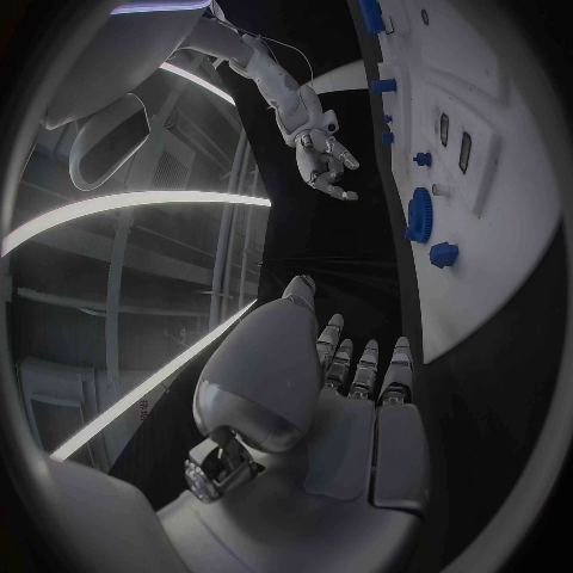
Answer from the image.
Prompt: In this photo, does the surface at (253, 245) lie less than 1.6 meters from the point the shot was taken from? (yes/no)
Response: No.

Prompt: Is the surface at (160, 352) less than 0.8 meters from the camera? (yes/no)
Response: No.

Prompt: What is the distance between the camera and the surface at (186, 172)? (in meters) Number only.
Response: 2.08

